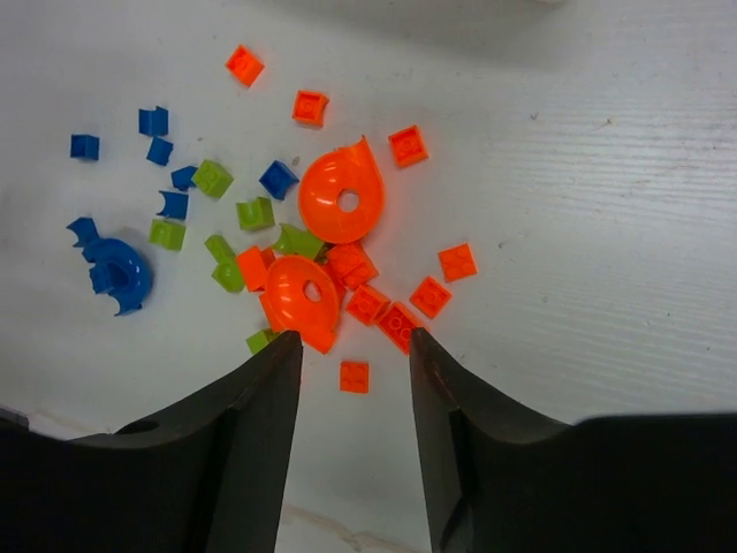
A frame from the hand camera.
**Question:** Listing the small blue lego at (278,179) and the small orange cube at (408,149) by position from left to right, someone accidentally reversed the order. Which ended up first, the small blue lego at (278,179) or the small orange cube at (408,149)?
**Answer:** The small orange cube

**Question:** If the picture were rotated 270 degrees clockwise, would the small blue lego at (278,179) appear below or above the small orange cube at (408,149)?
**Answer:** Below

